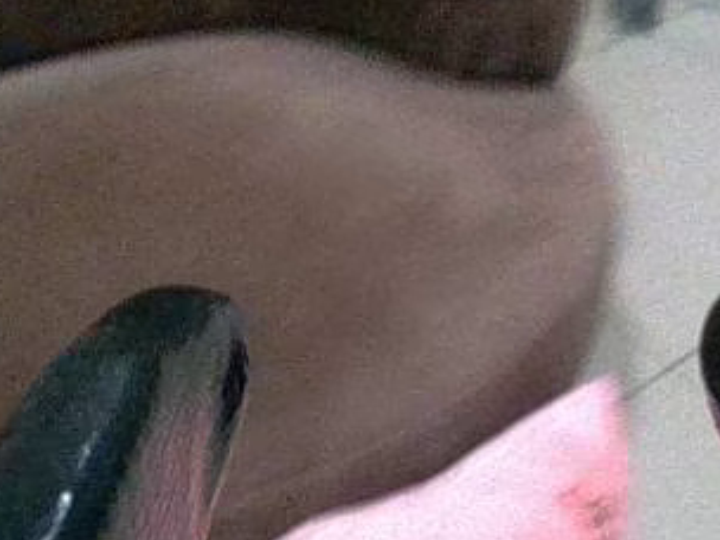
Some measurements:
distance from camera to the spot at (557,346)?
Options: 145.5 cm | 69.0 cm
69.0 cm
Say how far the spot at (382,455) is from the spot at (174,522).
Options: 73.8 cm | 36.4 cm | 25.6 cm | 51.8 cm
51.8 cm
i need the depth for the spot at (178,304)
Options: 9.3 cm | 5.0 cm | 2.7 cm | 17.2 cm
9.3 cm
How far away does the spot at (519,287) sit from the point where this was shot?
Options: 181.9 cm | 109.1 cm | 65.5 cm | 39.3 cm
65.5 cm
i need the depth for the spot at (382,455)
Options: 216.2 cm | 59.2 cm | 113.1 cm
59.2 cm
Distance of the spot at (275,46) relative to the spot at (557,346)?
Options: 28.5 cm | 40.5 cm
40.5 cm
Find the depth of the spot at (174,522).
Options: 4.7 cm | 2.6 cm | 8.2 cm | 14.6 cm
8.2 cm
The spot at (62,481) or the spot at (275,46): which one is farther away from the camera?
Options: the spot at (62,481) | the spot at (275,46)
the spot at (275,46)
